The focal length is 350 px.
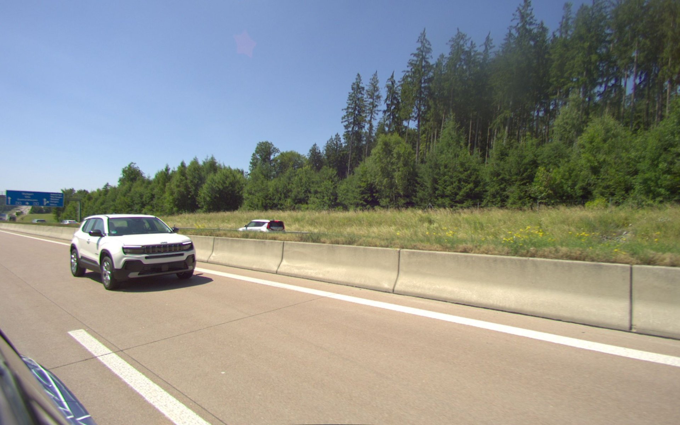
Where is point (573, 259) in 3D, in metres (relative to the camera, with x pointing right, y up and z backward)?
(3.52, -0.69, -5.20)

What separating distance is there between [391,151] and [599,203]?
23184mm

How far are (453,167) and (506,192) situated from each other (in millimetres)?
6021

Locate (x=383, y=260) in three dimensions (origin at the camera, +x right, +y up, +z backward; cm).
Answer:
(99, -97, -710)

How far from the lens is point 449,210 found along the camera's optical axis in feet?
124

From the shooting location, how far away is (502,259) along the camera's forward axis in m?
5.68

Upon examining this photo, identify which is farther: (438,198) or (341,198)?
(341,198)

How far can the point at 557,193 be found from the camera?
3428 centimetres

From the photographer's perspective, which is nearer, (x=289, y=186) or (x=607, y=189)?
(x=607, y=189)

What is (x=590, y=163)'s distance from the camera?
110 feet

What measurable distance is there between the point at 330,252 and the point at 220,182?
64.3 metres

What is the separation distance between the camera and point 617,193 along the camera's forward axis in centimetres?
3178

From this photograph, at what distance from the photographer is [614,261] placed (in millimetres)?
4867

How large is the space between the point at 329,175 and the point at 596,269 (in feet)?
196

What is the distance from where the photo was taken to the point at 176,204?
75.4 metres

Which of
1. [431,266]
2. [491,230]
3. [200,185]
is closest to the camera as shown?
[431,266]

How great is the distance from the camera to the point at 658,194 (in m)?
29.0

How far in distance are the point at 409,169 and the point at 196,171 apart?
51968 mm

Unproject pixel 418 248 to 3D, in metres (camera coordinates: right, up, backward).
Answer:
(1.63, -0.70, -6.83)

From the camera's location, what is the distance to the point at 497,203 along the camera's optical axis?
119 feet

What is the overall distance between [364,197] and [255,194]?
25.7m

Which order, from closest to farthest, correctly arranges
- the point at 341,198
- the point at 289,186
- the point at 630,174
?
1. the point at 630,174
2. the point at 341,198
3. the point at 289,186

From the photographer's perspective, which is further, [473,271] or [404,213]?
[404,213]
